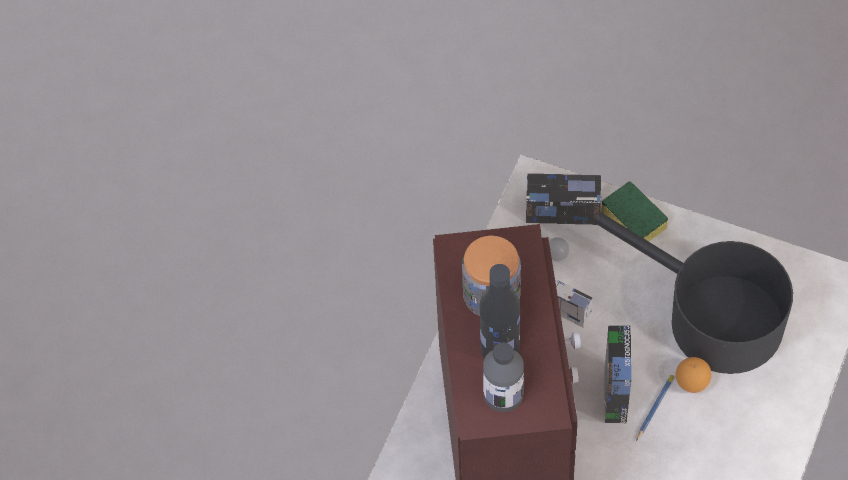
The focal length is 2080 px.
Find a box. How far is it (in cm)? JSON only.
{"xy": [563, 198], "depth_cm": 366.8}
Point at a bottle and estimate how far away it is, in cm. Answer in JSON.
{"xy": [499, 312], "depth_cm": 304.5}
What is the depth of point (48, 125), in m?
4.743
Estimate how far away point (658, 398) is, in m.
3.533
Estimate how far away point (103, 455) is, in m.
4.310
